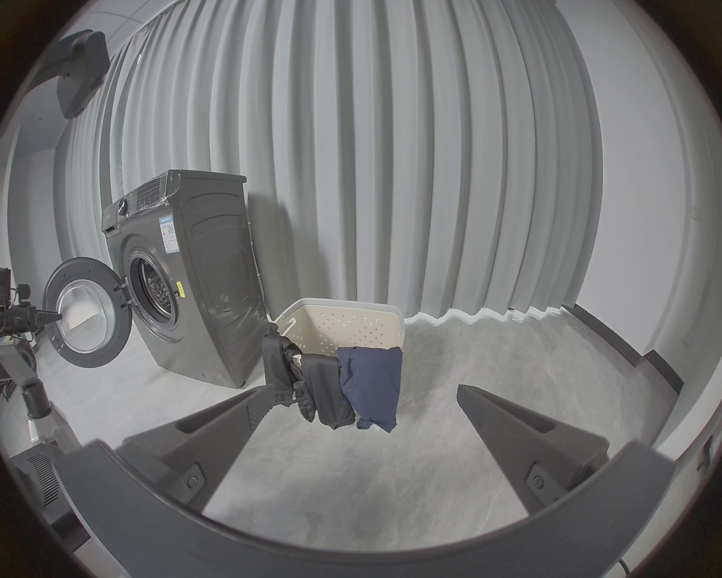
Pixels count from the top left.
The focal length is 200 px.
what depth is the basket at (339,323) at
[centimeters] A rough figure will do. The depth is 72 cm.
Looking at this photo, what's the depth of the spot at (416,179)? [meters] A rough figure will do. Its depth is about 0.85 m.
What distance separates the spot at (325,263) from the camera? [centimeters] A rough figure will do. The spot at (325,263) sits about 110 cm away.
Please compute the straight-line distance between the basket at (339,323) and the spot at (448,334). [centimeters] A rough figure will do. They're about 68 cm apart.
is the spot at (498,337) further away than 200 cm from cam no
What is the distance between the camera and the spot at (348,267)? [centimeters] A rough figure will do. It's 106 cm away.
